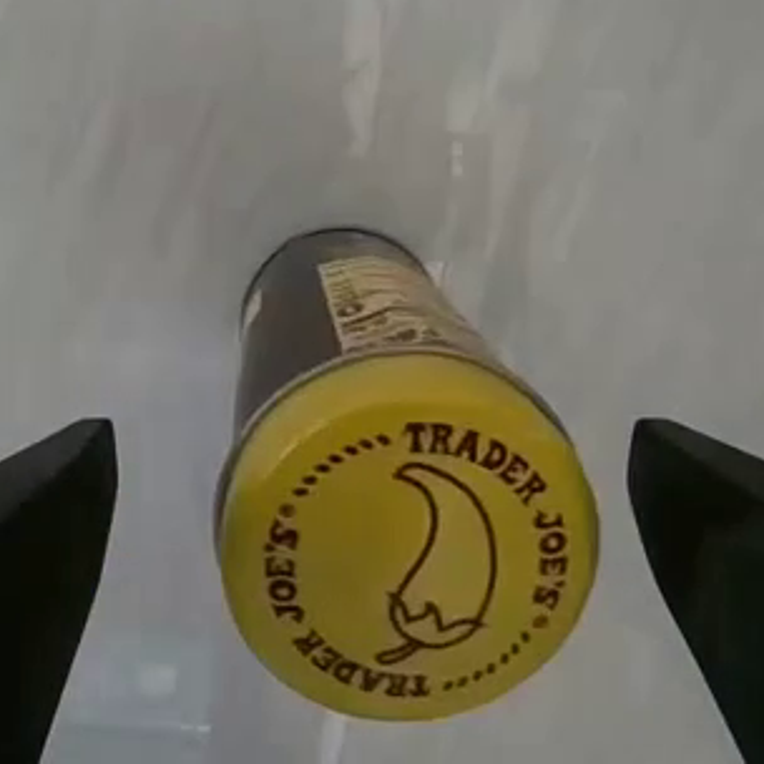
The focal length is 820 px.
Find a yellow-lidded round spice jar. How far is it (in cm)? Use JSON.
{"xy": [405, 536], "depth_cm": 10.0}
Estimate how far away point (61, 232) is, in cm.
19.8
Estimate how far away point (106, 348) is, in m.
0.207
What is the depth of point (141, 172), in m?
0.195
